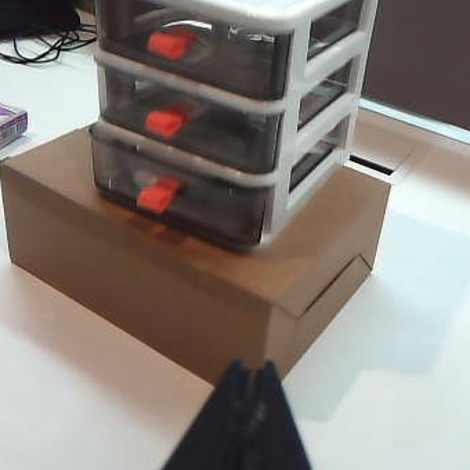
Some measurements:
Give the depth of the bottom drawer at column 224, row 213 relative to the camera. Report lengths in inches. No need to be exact. Write numbers in words. Answer: Fifteen inches
How far left/right must the TCP travel to sit in line with the bottom drawer, in inches? No need to be exact. Write numbers in words. Answer: Left by two inches
